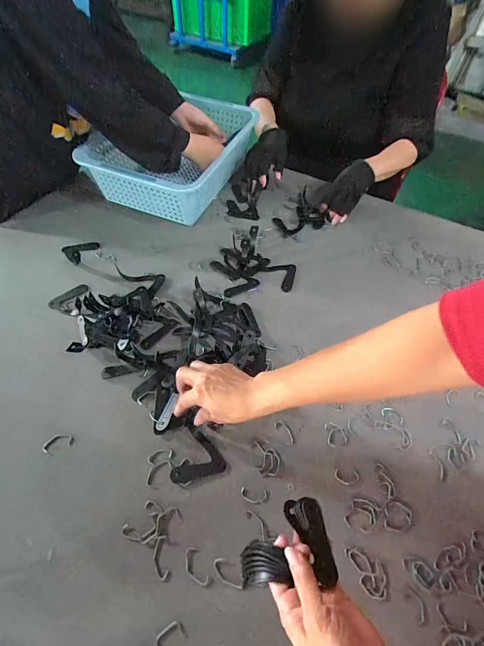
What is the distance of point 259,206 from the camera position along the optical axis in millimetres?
799

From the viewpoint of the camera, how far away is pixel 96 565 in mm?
394

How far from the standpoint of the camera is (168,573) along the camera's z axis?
1.274ft

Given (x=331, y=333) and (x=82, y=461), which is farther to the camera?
(x=331, y=333)

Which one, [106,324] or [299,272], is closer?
[106,324]

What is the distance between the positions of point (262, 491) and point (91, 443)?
0.26 meters

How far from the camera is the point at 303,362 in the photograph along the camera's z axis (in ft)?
1.16

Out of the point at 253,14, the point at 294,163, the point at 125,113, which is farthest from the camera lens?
the point at 253,14

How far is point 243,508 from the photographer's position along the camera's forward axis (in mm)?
431

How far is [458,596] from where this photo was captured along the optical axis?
0.39m

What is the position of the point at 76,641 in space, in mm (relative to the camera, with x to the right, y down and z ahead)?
(-180, 345, 358)

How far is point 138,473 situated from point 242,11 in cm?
277.7

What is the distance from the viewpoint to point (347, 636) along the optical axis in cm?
25.5

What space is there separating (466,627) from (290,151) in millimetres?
938

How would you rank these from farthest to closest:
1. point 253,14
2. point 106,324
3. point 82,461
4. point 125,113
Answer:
point 253,14 > point 125,113 > point 106,324 > point 82,461

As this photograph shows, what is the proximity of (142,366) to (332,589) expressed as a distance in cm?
37.6

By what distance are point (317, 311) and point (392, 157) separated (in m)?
0.52

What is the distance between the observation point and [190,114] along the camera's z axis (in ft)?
2.57

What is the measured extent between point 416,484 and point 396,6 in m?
1.28

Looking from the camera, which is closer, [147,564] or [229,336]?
[147,564]

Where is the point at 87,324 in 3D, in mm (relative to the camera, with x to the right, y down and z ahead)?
(-265, 3, 565)

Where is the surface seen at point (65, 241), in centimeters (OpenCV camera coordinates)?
(-38.2, -17.6, 71.2)

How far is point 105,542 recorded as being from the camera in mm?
406
